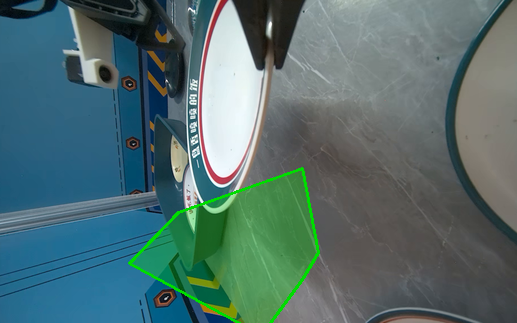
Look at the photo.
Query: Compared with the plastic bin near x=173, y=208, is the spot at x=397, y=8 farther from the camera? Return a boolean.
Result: False
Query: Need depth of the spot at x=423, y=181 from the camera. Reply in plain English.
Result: From where the picture was taken, the spot at x=423, y=181 is about 14.3cm away.
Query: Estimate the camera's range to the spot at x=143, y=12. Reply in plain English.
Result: The depth of the spot at x=143, y=12 is 22.3cm.
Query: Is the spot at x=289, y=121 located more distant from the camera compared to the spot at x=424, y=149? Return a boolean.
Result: True
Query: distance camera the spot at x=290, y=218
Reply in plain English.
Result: The camera sees the spot at x=290, y=218 at a depth of 25.9cm.
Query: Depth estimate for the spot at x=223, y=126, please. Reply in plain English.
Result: The spot at x=223, y=126 has a depth from the camera of 16.3cm.
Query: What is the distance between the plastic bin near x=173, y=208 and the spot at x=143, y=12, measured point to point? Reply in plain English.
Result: The estimated distance from the spot at x=143, y=12 to the plastic bin near x=173, y=208 is 46.5cm.
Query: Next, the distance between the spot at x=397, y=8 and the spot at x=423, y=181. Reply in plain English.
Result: A string stretched from the spot at x=397, y=8 to the spot at x=423, y=181 would measure 13.4cm.
